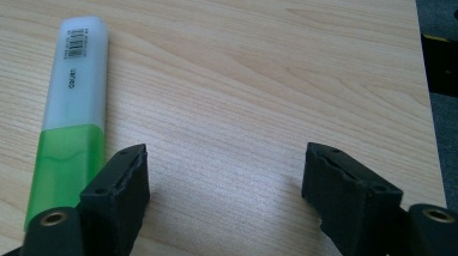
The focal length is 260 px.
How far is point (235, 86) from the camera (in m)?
0.14
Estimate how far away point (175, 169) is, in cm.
11.3
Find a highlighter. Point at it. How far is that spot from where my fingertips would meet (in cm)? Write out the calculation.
Where the fingertips would meet: at (224, 157), depth ≈ 11.2 cm
Highlighter: at (72, 119), depth ≈ 10.7 cm
Forward = object depth - fingertip depth = 10.7 - 11.2 = -0.5 cm
Right of the fingertips ≈ -6.3 cm
Down from the fingertips ≈ -1.6 cm
Total distance = √(forward² + right² + down²) = √((-0.5)² + (-6.3)² + (-1.6)²) = 6.5 cm
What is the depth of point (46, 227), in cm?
5.8
